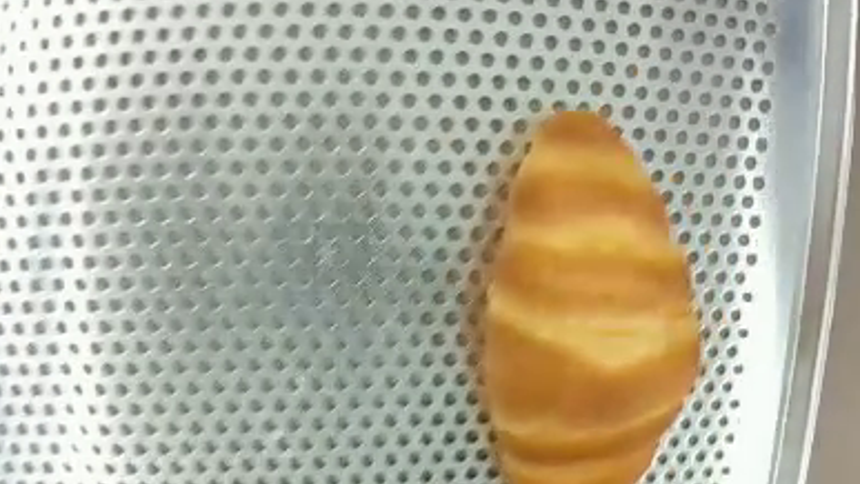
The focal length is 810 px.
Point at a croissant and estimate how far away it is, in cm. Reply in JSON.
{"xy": [587, 331], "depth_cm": 22.6}
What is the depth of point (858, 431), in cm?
32.0
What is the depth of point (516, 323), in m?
0.232
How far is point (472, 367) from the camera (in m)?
0.270
